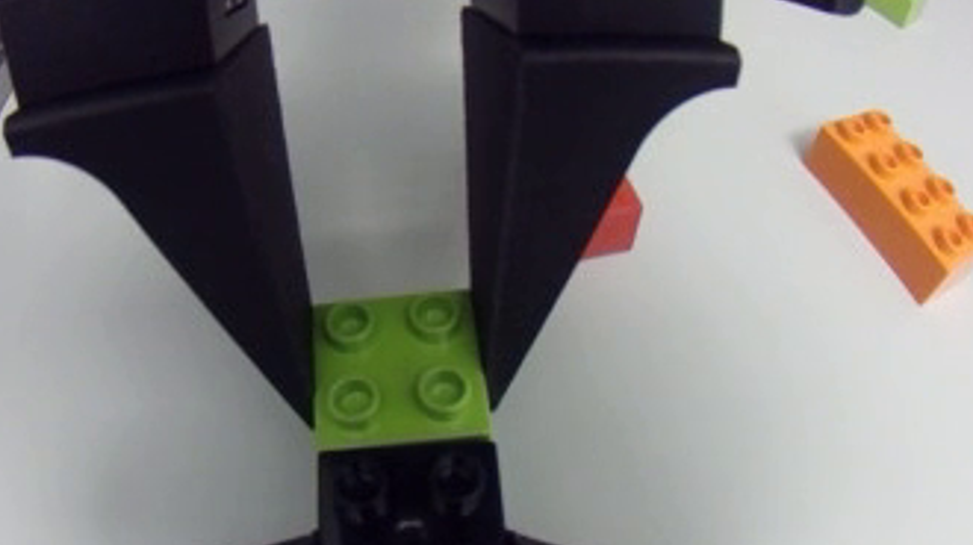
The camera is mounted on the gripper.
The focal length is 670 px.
Question: If I'm looking into the lens and want the long orange brick at (894,192) moved next to the small green brick at (402,393), do I move it to my right or left?
Answer: Right.

Question: If the arm picks up the long orange brick at (894,192) and sets it down on the small green brick at (402,393), is its sideways motion in the image rightward?
Answer: No.

